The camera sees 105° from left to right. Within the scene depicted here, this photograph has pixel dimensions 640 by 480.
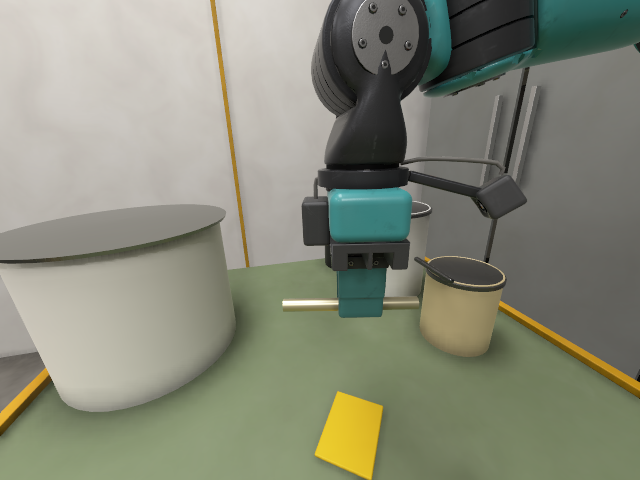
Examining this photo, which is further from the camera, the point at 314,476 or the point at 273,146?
the point at 273,146

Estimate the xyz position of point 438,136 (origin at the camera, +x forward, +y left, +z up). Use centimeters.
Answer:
(153.1, -73.4, 64.1)

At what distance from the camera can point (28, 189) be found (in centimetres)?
134.7

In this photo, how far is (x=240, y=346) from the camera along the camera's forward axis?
42.5 cm

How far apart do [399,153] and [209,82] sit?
5.331 feet

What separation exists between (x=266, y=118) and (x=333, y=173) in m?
1.550

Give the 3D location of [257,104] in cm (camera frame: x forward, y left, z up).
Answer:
(147.8, 37.4, 81.1)

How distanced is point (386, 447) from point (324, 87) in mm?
356

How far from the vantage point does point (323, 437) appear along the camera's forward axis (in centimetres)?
28.1

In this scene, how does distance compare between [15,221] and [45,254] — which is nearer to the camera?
[45,254]

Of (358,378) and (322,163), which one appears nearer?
(358,378)

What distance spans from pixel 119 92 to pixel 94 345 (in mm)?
1583

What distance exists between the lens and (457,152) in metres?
1.399

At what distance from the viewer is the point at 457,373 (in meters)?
0.362

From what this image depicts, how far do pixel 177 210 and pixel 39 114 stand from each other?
1.561 meters

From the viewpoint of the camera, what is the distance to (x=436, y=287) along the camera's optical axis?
38.9 cm

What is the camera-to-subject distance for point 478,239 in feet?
4.331

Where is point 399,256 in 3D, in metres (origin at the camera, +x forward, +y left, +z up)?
(0.167, -0.054, -0.011)

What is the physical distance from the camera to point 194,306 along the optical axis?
13.66 inches

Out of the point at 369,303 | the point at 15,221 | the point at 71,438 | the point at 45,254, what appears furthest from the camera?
the point at 15,221

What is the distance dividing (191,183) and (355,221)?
162.7 centimetres

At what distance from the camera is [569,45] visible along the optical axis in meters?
0.170

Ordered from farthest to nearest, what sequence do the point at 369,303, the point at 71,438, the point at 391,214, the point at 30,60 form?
1. the point at 30,60
2. the point at 71,438
3. the point at 369,303
4. the point at 391,214
